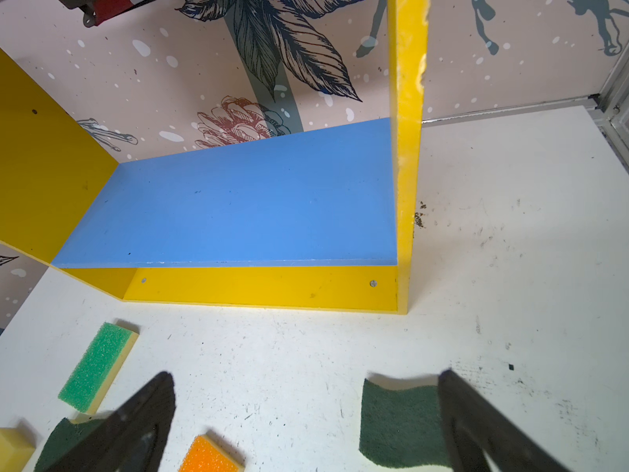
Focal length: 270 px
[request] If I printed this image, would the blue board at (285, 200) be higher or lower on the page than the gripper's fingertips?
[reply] higher
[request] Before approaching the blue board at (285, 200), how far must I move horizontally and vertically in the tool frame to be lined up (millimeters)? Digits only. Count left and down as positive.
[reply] [22, 26]
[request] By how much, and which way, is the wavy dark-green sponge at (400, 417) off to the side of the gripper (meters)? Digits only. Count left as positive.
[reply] -0.101
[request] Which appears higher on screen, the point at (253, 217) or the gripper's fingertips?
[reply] the point at (253, 217)
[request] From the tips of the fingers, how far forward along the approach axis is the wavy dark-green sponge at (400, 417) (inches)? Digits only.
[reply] 4.1
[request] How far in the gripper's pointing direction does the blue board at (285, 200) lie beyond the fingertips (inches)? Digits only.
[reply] 9.6
